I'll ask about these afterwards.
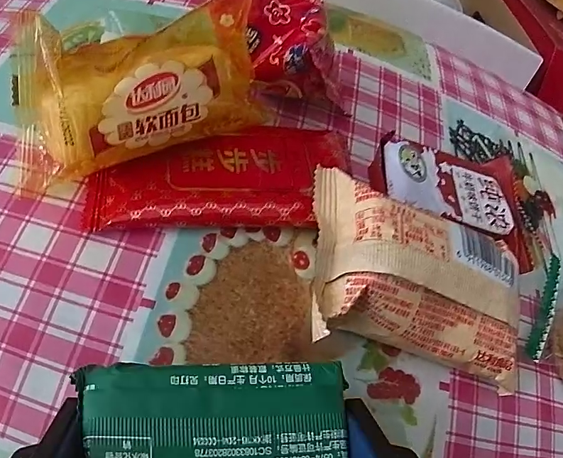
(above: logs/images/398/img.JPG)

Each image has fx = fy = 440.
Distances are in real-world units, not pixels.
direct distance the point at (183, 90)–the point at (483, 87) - 23.6 cm
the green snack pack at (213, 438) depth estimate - 9.5 cm
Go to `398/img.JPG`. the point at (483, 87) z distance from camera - 28.5 cm
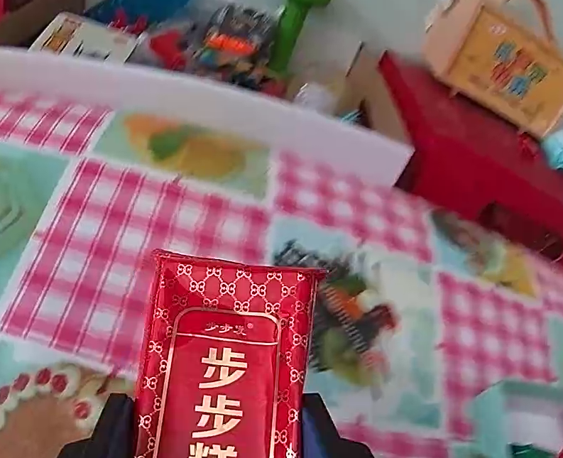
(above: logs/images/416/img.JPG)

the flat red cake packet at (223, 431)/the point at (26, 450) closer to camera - the flat red cake packet at (223, 431)
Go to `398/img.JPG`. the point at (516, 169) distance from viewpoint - 25.1 cm
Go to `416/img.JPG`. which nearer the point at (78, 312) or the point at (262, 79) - the point at (78, 312)
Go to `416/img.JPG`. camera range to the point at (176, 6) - 50.3 cm
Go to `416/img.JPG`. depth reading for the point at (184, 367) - 11.5 cm
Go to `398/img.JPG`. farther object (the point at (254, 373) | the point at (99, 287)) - the point at (99, 287)
